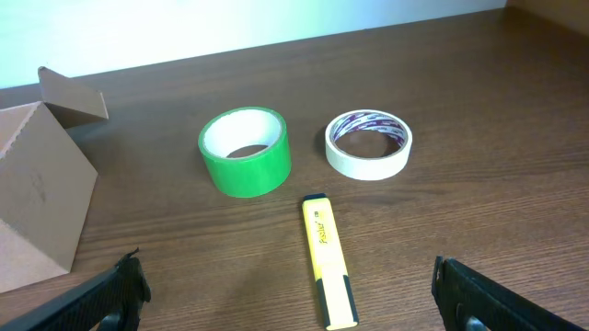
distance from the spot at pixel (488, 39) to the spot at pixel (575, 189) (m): 0.34
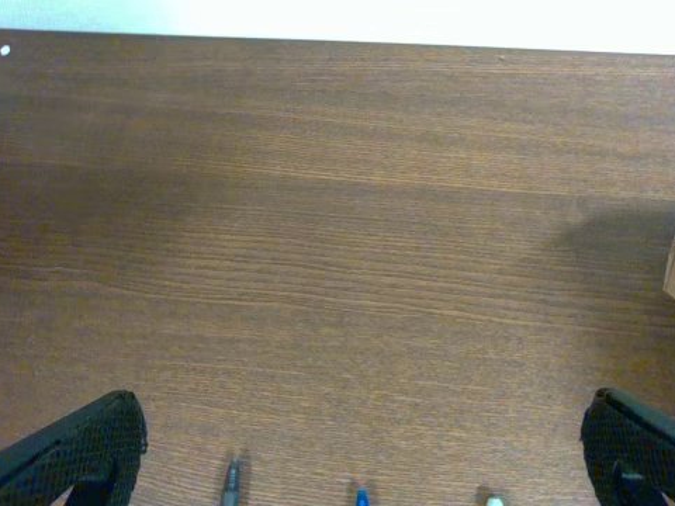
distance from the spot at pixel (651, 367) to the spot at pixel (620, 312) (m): 0.04
